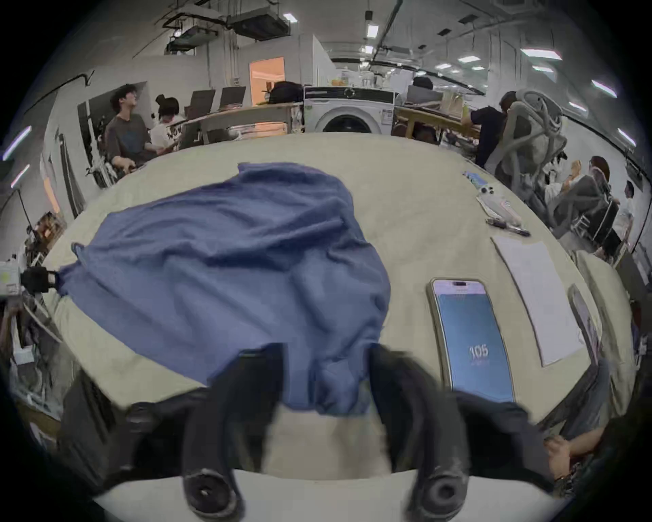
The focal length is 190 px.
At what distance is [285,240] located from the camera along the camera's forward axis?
0.643 ft

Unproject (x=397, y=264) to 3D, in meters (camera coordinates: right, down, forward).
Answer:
(0.075, 0.003, 0.193)

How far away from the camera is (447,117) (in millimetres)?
878

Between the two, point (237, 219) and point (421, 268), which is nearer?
point (421, 268)

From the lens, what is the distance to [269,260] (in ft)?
0.615

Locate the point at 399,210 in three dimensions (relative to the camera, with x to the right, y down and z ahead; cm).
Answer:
(11.0, -7.5, 26.8)

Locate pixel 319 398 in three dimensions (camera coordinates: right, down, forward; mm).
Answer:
(-5, 90, 106)

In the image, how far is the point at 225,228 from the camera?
227mm

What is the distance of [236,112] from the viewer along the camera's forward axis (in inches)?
35.14

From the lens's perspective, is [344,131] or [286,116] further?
[344,131]

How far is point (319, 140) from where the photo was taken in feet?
2.124

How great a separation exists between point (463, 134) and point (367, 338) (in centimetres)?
150.1

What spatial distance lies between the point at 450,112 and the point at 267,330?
154.3 cm

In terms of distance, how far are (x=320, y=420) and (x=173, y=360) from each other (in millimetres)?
128

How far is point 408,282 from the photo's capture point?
0.176 m

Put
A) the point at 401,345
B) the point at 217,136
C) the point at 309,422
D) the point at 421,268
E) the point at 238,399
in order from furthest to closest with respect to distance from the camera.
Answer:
the point at 217,136 > the point at 421,268 > the point at 401,345 > the point at 309,422 > the point at 238,399

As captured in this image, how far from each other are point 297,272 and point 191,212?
0.747ft

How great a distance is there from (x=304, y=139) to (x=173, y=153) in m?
0.931

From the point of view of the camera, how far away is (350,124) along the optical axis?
3.562 feet

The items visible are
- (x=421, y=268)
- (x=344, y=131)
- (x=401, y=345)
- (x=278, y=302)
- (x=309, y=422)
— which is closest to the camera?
(x=309, y=422)

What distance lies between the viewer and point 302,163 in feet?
1.363

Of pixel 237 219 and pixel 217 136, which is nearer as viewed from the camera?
pixel 237 219

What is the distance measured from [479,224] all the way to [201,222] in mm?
441
